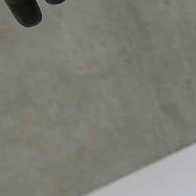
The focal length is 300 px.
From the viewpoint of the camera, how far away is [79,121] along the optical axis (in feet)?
2.247

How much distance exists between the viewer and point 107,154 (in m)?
0.701

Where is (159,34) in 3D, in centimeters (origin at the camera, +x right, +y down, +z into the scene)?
(14.6, -15.2, 68.8)

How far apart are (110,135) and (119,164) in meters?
0.074

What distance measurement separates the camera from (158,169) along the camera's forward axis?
0.681 m

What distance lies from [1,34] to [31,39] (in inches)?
2.33

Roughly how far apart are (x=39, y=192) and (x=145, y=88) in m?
0.338

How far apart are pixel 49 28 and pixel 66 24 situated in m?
0.037

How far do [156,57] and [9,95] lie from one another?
33.8cm

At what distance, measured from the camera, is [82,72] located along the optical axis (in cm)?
67.5

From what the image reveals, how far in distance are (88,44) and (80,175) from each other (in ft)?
0.990

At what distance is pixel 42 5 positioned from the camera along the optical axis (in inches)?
25.64

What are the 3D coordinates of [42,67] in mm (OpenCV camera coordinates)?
(-117, -65, 664)

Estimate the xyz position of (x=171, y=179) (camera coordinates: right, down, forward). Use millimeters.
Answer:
(159, 176, 622)

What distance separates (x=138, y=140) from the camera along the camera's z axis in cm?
70.7

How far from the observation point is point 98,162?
0.700 meters

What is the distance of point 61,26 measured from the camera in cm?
66.0

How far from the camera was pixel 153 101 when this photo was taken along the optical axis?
703 mm
